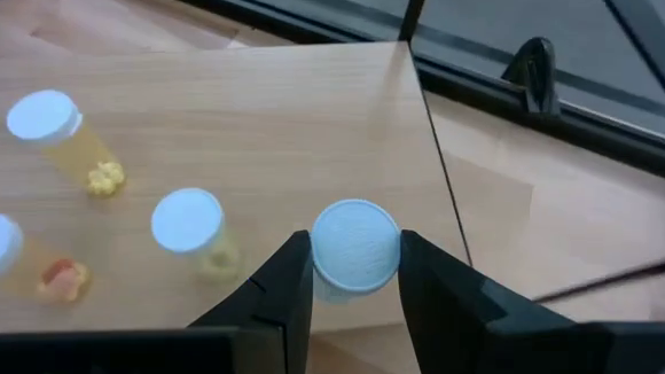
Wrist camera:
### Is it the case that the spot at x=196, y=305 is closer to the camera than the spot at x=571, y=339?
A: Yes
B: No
B

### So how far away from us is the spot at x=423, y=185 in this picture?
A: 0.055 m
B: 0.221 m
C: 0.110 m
B

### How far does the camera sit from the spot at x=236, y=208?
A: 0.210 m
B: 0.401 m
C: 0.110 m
A

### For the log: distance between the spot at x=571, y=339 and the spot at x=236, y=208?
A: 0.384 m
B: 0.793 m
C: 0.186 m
C

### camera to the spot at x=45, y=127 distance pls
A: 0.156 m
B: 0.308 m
A

